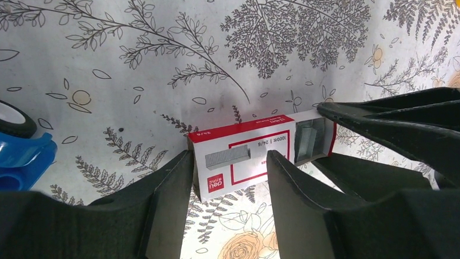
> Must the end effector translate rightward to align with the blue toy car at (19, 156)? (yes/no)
no
